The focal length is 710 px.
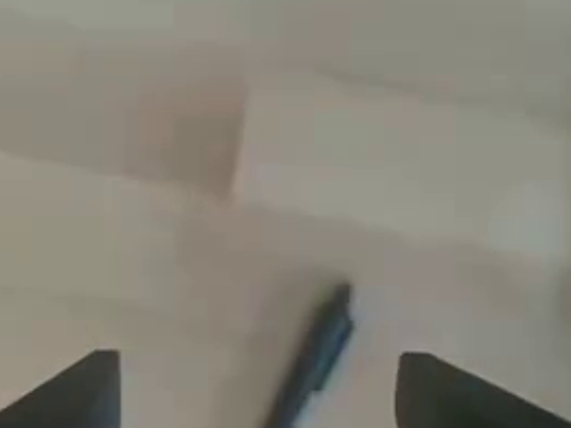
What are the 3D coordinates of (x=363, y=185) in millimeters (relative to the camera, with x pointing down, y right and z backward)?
(-9, 25, -243)

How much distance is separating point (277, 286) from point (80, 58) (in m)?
0.103

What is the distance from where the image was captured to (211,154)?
9.49 inches

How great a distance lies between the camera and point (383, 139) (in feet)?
0.787

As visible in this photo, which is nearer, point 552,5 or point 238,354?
point 552,5

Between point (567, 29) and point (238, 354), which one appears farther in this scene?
point (238, 354)

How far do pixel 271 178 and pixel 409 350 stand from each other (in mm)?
79

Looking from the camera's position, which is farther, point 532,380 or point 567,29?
point 532,380

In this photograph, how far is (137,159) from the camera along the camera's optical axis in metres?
0.241

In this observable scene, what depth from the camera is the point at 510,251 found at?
0.248 metres

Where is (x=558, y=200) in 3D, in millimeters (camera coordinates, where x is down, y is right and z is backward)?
(-4, 88, -244)

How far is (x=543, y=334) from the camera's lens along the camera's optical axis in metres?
0.254

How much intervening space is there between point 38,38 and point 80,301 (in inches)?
3.66

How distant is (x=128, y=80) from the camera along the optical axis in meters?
0.235

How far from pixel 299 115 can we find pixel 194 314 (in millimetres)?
80

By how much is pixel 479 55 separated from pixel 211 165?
92mm

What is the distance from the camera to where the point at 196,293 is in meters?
0.252

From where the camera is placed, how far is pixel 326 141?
0.240 meters

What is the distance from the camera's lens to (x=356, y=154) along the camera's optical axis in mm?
241

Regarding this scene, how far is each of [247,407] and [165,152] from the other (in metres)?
0.099

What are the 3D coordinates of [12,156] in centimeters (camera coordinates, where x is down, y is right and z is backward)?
(-2.0, -9.6, -24.1)
